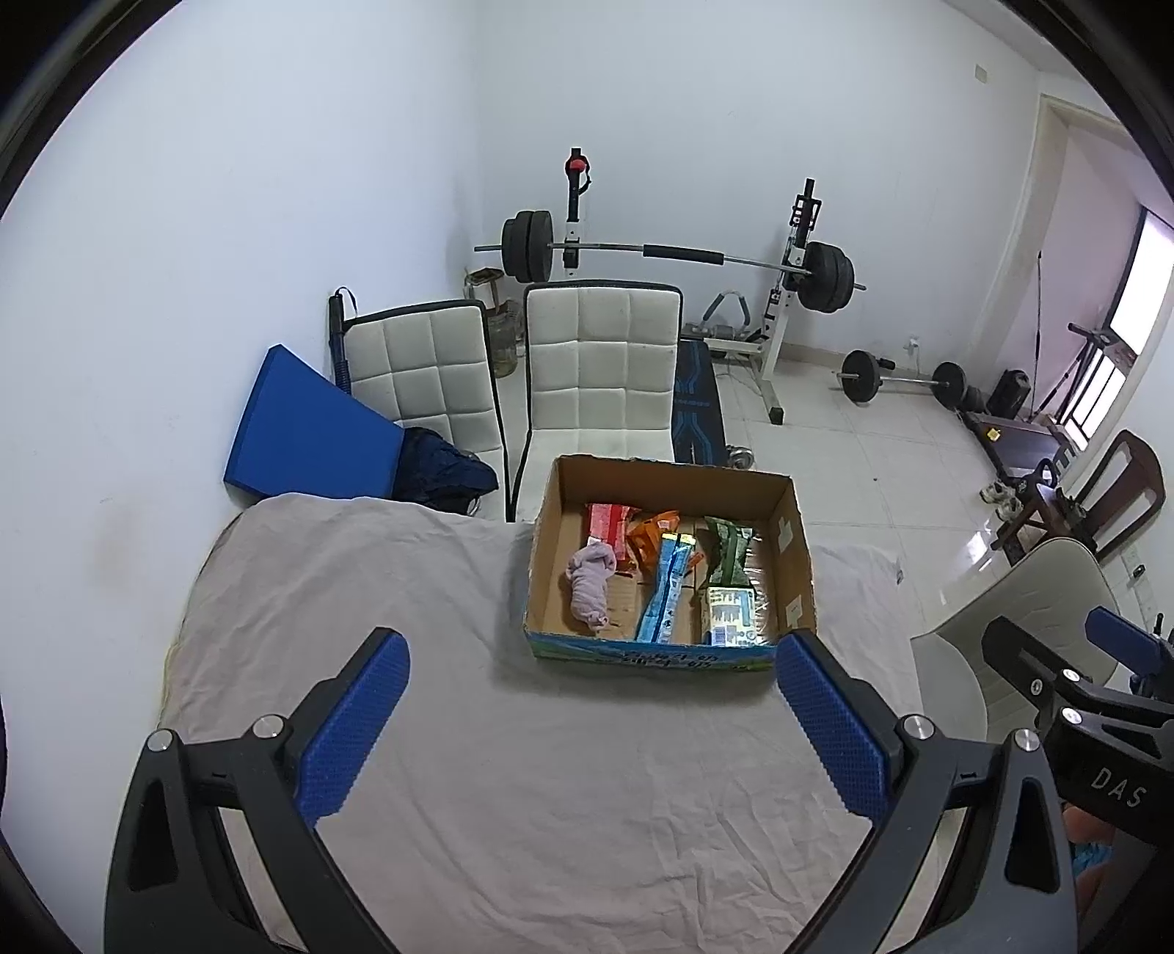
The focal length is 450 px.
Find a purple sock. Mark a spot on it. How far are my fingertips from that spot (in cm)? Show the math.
Where the fingertips would meet: pixel (593, 615), depth ≈ 13.1 cm
Purple sock: pixel (591, 584), depth ≈ 52.3 cm
Forward = object depth - fingertip depth = 52.3 - 13.1 = 39.2 cm
Right of the fingertips ≈ -0.3 cm
Down from the fingertips ≈ 6.6 cm
Total distance = √(forward² + right² + down²) = √(39.2² + (-0.3)² + 6.6²) = 39.8 cm
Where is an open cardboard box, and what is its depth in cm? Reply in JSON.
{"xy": [540, 566], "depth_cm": 52.3}
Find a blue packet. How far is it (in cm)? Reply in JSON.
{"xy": [665, 591], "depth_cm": 52.6}
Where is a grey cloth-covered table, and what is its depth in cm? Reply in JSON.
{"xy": [514, 771], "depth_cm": 43.8}
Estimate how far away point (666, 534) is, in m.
0.57
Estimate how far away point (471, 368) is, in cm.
101.8
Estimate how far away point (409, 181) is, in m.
1.06
